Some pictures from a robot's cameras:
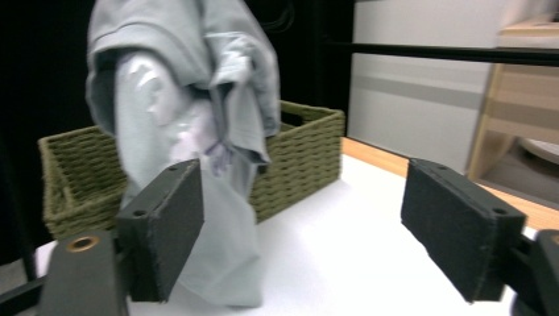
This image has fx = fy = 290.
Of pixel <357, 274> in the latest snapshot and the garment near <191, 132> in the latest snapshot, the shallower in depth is the garment near <191, 132> in the latest snapshot.
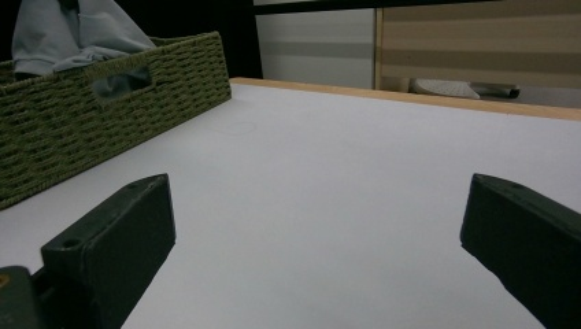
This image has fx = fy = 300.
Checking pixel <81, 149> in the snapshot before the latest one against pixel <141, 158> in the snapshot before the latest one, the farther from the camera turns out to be pixel <81, 149> in the snapshot before the latest one.
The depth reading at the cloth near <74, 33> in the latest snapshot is 38 cm.
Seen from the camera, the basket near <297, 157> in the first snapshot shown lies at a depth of 41 cm.
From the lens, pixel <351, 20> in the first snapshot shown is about 138 cm away.
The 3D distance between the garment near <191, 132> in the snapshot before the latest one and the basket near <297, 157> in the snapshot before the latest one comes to 21 cm.
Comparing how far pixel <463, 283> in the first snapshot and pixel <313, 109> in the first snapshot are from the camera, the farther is pixel <313, 109> in the first snapshot.
